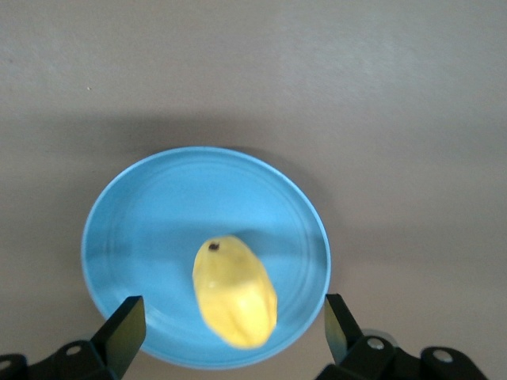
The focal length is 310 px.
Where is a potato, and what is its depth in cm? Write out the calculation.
Location: (234, 290)
Endpoints: (216, 238), (253, 347)
Span in the image = √((253 − 216)² + (347 − 238)²) = 115 px
Physical span ≈ 8.6 cm
Depth = focal length × physical span / span in the image = 310 × 8.6 / 115 = 23.2 cm
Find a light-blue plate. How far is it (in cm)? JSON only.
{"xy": [135, 237], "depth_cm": 25.5}
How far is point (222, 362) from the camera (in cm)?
27.0
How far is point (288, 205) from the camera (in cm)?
23.8
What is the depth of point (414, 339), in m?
0.282
